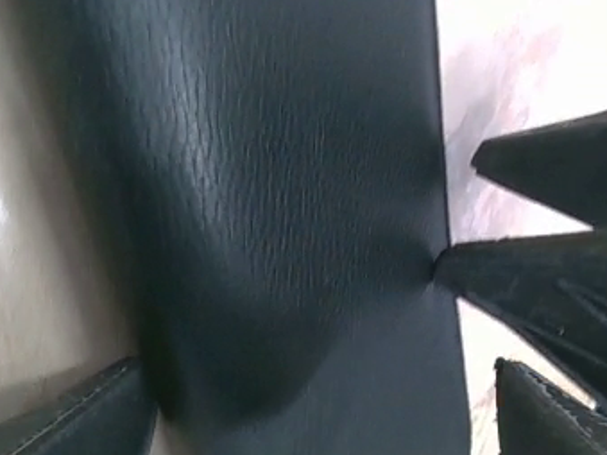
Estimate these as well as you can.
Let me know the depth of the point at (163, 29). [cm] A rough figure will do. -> Roughly 11 centimeters from the viewpoint.
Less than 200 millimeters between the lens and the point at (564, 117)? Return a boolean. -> false
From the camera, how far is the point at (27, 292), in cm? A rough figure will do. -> I'd say 13 centimeters.
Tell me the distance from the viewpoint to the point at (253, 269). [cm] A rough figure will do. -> Estimated at 14 centimeters.
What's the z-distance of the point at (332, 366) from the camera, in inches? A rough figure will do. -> It's about 7 inches away.
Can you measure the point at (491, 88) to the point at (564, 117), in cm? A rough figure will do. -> approx 8 centimeters
